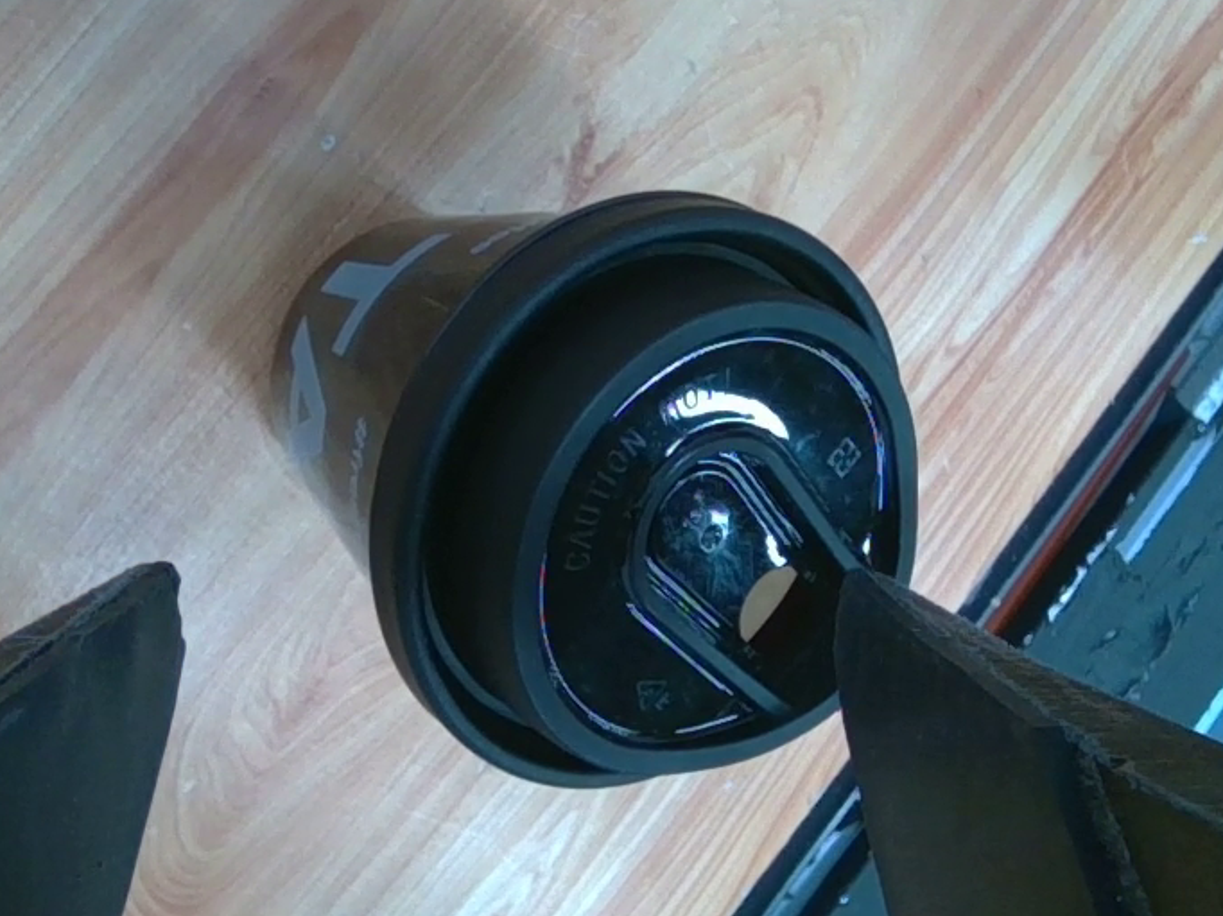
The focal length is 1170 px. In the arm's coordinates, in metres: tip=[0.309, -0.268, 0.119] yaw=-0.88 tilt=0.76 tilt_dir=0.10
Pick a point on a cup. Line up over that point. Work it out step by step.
Cup: pixel (617, 497)
Going straight down, the gripper lands at: (507, 602)
Gap right in the picture ≈ 0.014 m
Gap up in the picture ≈ 0.013 m
Picture right, in the arm's axes = (cos(yaw), sin(yaw)) = (cos(-0.88), sin(-0.88)) = (0.637, -0.771)
Picture up, in the arm's axes = (-sin(yaw), cos(yaw)) = (0.771, 0.637)
Move = gap right × picture right + gap up × picture up = 0.014 × (0.637, -0.771) + 0.013 × (0.771, 0.637) = (0.019, -0.003) m
New position = tip + move = (0.309, -0.268) + (0.019, -0.003) = (0.328, -0.271) m
Distance to move = √(0.019² + (-0.003)²) = 0.019 m
Lined up before moving (within 0.02 m)? 0.019 < 0.02, so yes
